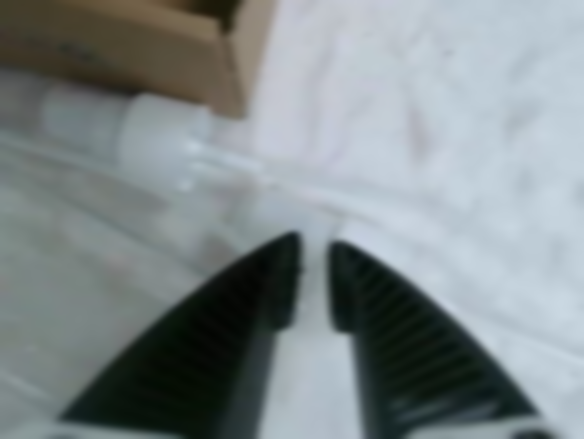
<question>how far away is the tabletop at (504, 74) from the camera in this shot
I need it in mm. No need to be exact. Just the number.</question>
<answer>175</answer>
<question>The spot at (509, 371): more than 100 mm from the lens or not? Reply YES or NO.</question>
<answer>YES.</answer>
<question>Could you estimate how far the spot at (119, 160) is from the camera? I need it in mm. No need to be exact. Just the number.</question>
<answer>160</answer>
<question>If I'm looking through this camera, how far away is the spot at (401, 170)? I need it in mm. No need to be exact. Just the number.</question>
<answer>170</answer>
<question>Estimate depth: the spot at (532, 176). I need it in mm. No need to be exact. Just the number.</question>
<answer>169</answer>
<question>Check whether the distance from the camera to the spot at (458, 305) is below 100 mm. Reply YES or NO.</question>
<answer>NO.</answer>
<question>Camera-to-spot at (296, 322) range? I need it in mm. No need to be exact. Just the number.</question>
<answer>164</answer>
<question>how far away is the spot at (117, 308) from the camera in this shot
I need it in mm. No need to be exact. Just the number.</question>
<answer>166</answer>
